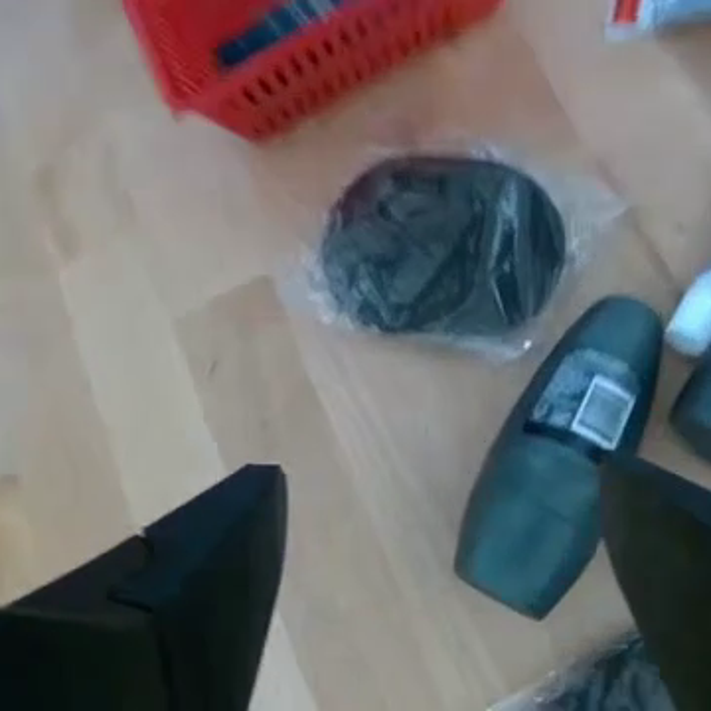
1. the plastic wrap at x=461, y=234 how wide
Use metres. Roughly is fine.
I'd estimate 0.10 metres.
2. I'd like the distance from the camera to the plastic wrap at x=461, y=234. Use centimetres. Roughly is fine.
Roughly 25 centimetres from the viewpoint.
